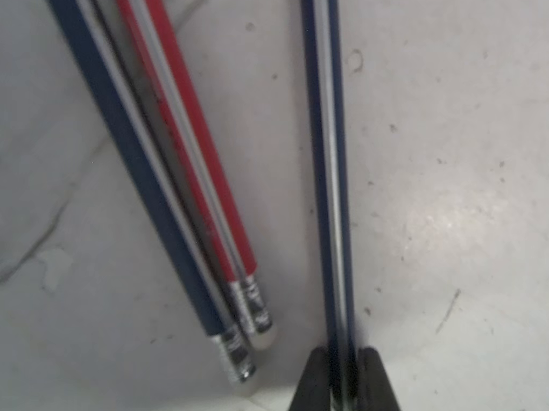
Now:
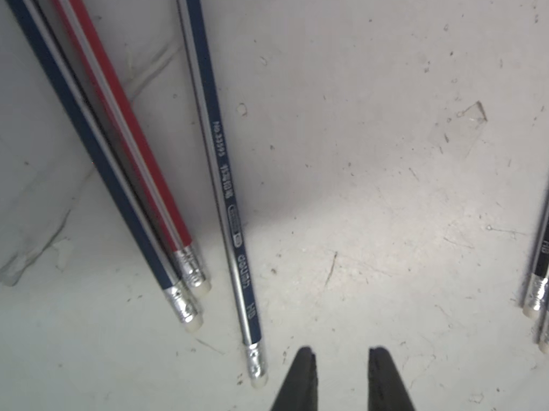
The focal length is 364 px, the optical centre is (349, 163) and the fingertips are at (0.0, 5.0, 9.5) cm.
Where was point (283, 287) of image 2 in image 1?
[378, 333]
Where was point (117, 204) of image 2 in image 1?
[144, 201]
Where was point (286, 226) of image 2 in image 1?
[394, 249]
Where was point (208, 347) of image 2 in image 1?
[262, 408]
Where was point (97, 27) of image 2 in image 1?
out of view
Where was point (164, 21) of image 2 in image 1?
out of view
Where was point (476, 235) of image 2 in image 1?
out of view
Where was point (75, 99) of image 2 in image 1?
[80, 10]
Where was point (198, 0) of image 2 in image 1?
out of view
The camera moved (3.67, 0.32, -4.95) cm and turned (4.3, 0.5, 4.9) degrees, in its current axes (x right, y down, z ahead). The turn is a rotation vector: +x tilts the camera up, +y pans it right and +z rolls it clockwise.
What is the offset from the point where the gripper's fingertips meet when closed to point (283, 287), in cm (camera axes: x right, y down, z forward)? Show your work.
In image 1: (378, 333)
Lens distortion: small
Without the rotation = (378, 333) rotated by (-4.3, -0.5, -4.9) degrees = (392, 364)
Disparity in x = 392 - 283 = 109 px
Pixels from centre = 392 - 349 = 43 px
Depth = (focal length * move right - pixels from centre * move ahead) / disparity = (364 * 3.67 - 43 * (-4.95)) / 109 = (1335.88 - (-212.85)) / 109 = 1548.73 / 109 = 14.2 cm
Right of the camera ~ -2.6 cm
Down from the camera ~ 4.5 cm
Offset = (right, down, depth) - fingertips = (-2.6, 4.5, 14.2) - (0.0, 5.0, 9.5) = (-2.6, -0.5, 4.7) cm
Would closing now pinch that exact spot? no
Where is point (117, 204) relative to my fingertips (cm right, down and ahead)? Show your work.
In image 1: (144, 201)
Lens distortion: small
Without the rotation = (144, 201) rotated by (-4.3, -0.5, -4.9) degrees = (142, 247)
Disparity in y = 247 - 204 = 43 px
Pixels from centre = 247 - 163 = 84 px
Depth = (focal length * move down - pixels from centre * move ahead) / disparity = (364 * 0.32 - 84 * (-4.95)) / 43 = (116.48 - (-415.8)) / 43 = 532.28 / 43 = 12.4 cm
Right of the camera = (x - centre x) * depth / focal length = (117 - 349) * 12.4 / 364 = -7.9 cm
Down from the camera = (y - centre y) * depth / focal length = (204 - 163) * 12.4 / 364 = 1.4 cm
Offset = (right, down, depth) - fingertips = (-7.9, 1.4, 12.4) - (0.0, 5.0, 9.5) = (-7.9, -3.6, 2.9) cm
Would closing now pinch that exact spot? no
